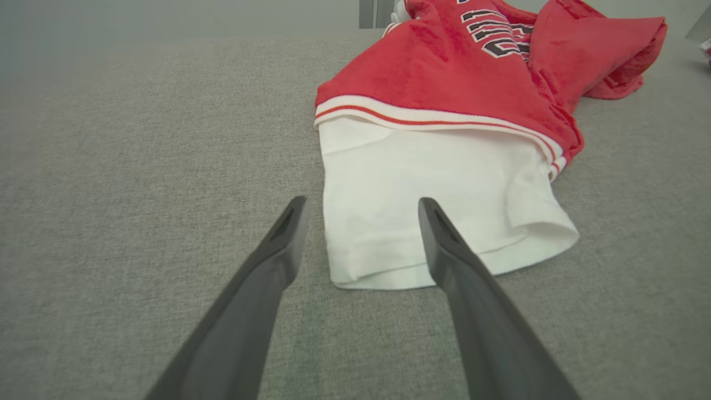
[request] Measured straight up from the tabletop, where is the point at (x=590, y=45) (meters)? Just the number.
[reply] 0.036
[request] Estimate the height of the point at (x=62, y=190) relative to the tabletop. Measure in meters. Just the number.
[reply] 0.000
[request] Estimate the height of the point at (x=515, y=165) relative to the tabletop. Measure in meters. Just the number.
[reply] 0.017
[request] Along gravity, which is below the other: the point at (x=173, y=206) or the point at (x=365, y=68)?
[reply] point at (x=173, y=206)
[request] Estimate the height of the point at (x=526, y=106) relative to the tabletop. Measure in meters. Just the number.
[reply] 0.025
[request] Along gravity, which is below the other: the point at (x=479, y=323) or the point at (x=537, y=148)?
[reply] point at (x=537, y=148)
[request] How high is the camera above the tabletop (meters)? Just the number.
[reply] 0.128
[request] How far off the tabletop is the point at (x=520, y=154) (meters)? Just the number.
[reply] 0.019
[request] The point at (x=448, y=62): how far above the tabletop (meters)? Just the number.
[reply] 0.019
